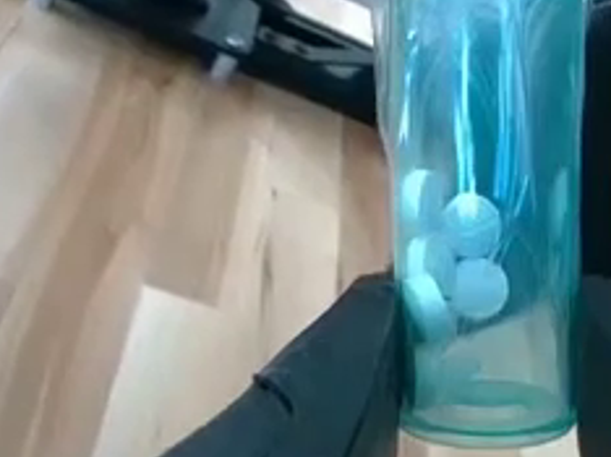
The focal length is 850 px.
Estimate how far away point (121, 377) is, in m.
0.31
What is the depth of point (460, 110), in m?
0.10
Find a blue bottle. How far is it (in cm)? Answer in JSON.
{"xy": [486, 165], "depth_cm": 10.0}
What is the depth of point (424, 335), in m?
0.10
